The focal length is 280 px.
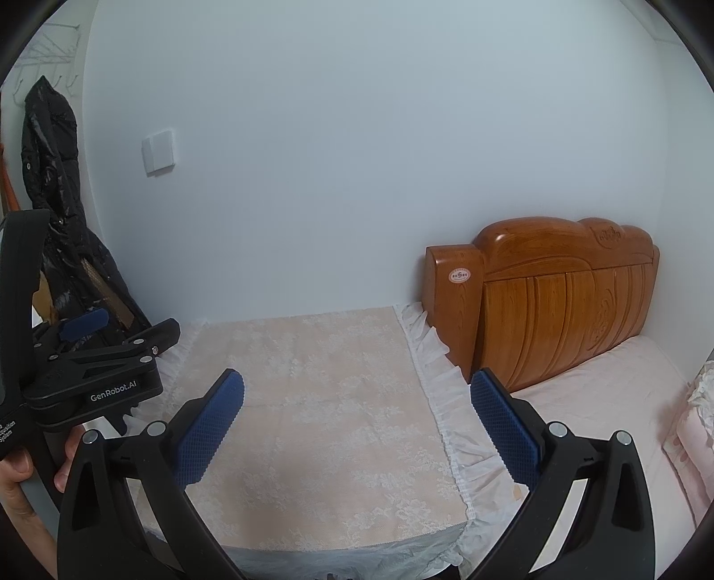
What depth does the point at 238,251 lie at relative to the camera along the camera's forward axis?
2.057ft

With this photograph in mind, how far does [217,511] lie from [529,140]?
105.8 centimetres

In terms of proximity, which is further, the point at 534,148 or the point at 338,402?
the point at 534,148

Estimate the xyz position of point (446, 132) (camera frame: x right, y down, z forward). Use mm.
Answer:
(211, -373, 533)

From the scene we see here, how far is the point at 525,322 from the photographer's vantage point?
67.5 centimetres

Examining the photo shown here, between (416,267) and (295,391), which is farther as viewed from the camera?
(416,267)

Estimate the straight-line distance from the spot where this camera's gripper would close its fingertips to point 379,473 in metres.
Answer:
0.351

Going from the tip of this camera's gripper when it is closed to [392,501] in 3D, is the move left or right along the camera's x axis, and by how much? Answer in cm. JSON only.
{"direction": "right", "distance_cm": 5.4}

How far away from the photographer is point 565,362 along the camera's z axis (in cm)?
80.0

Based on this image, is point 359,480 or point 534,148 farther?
point 534,148

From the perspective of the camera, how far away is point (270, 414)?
47.8cm

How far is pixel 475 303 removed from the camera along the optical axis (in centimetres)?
65.8

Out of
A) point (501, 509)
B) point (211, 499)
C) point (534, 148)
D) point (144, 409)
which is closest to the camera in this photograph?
point (501, 509)

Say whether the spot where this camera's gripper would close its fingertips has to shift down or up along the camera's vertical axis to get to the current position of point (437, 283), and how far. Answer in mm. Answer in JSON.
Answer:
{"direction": "up", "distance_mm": 60}

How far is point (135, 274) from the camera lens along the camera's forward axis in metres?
0.605

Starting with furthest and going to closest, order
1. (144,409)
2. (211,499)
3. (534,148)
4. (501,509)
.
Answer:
(534,148)
(144,409)
(211,499)
(501,509)

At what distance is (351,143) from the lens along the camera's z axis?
1.745 feet

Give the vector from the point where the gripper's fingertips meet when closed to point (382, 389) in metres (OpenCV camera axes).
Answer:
(0.053, 0.154, 0.401)

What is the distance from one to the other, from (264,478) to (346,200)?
1.905 feet

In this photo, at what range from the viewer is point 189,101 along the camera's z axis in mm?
410

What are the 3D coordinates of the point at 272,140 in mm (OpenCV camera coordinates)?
(-177, -327, 502)

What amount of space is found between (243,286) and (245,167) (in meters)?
0.307

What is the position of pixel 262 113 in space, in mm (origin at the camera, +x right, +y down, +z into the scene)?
(-196, -381, 465)

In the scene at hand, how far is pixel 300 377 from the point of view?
0.565 metres

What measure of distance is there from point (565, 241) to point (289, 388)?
2.761 feet

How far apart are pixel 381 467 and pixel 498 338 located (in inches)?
18.85

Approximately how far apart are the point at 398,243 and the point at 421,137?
26.9 centimetres
